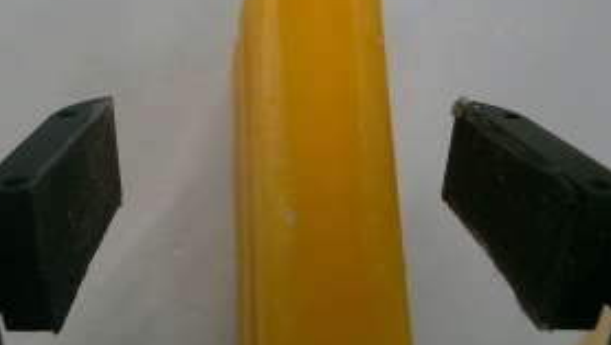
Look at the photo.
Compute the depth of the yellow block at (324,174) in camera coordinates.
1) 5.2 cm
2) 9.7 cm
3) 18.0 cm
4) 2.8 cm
2)
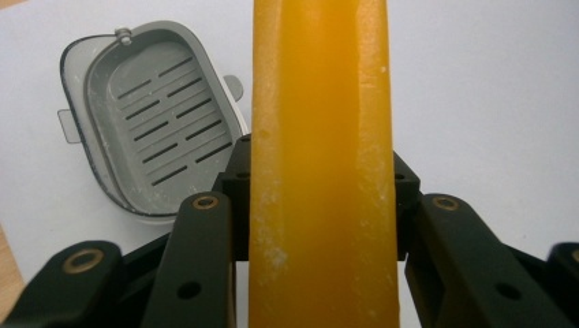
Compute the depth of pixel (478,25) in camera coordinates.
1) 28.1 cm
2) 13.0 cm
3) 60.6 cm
1)
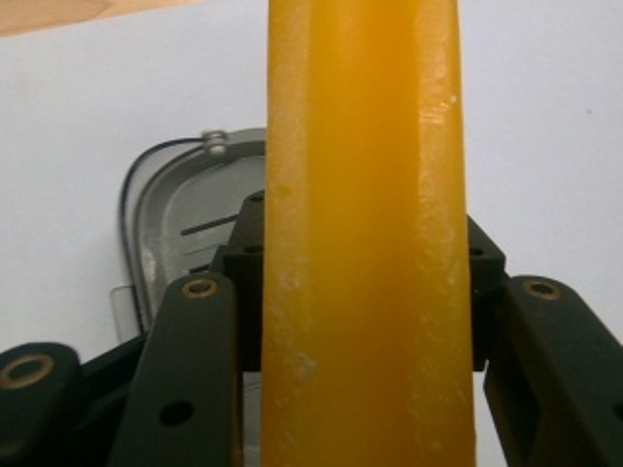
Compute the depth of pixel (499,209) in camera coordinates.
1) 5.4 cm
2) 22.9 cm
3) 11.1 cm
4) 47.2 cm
2)
